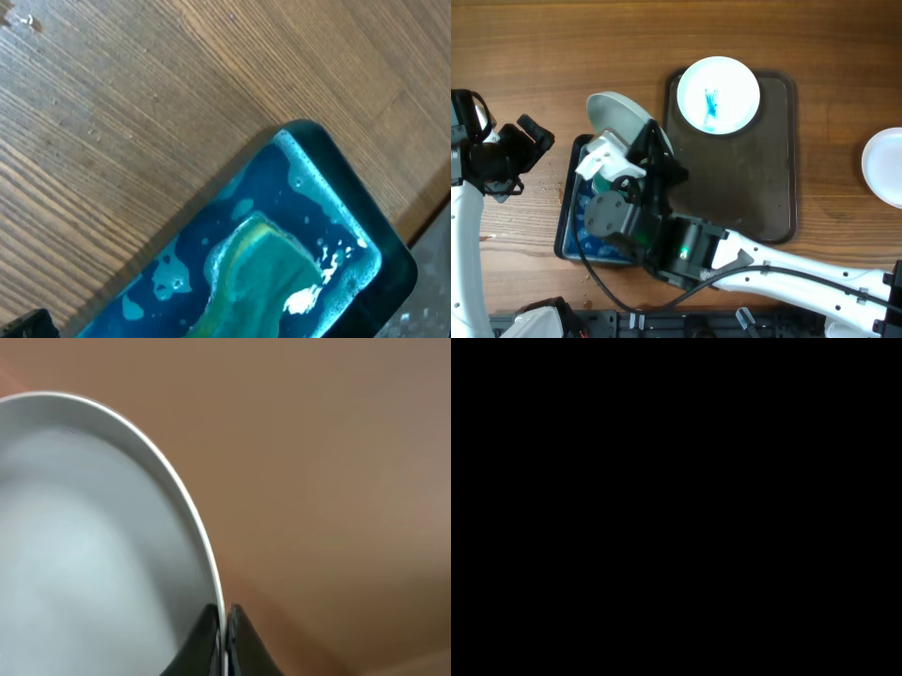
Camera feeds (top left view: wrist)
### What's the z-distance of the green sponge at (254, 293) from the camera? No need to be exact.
27 cm

